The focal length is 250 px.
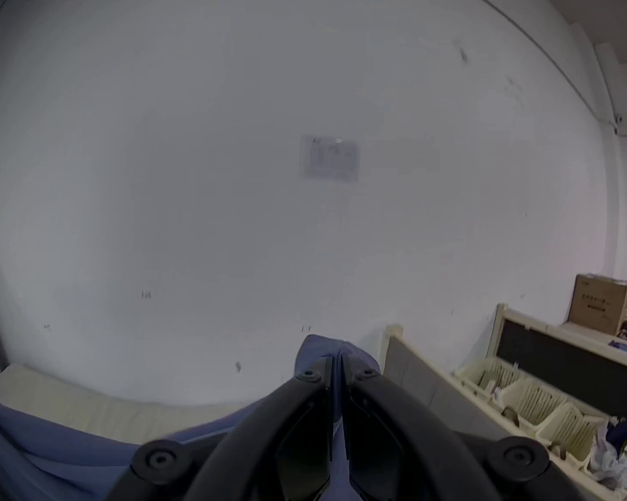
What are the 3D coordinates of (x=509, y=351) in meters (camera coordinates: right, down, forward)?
(1.104, 0.587, 1.031)

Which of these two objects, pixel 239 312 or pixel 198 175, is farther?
pixel 239 312

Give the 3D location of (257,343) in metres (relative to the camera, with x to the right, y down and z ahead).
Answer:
(-0.217, 0.349, 0.884)

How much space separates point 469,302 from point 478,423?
2.714ft

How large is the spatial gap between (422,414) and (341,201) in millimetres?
876

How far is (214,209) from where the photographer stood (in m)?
0.79

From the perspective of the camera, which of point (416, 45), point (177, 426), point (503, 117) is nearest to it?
point (177, 426)

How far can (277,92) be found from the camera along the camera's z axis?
30.87 inches

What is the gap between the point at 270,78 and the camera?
2.517 ft

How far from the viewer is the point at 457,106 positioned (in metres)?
0.95

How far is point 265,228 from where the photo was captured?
84.6cm

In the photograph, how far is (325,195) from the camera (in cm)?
88.4

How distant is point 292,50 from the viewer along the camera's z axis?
764 mm

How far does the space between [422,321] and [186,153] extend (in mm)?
1197

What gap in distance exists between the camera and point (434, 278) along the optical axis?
103.5 cm

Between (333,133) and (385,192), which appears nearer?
(333,133)

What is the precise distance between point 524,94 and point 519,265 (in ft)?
4.02

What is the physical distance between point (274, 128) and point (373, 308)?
79.6cm

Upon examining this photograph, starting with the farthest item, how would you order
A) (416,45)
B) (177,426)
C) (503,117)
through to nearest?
(503,117) > (416,45) > (177,426)

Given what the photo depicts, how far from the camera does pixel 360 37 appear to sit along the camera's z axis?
805 mm

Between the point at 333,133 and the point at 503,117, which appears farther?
the point at 503,117

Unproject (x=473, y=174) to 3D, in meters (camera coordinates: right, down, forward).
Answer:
(0.783, -0.384, 1.012)

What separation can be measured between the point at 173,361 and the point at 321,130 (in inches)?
40.70
